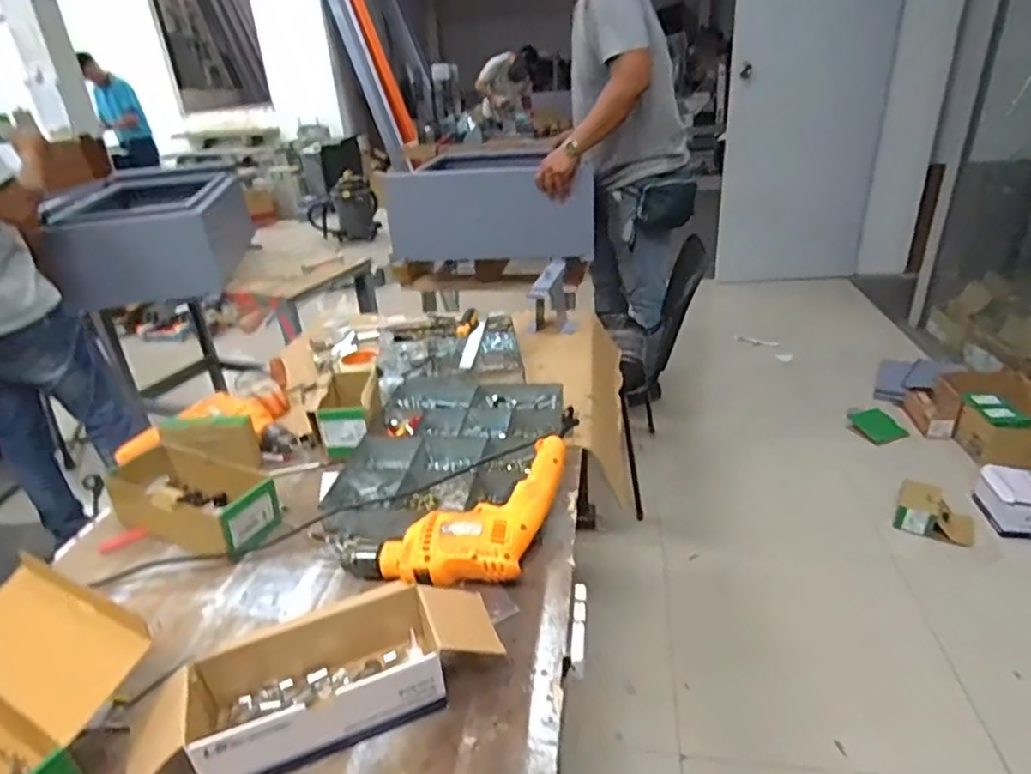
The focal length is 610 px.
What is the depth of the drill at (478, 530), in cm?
76.4
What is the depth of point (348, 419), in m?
1.036
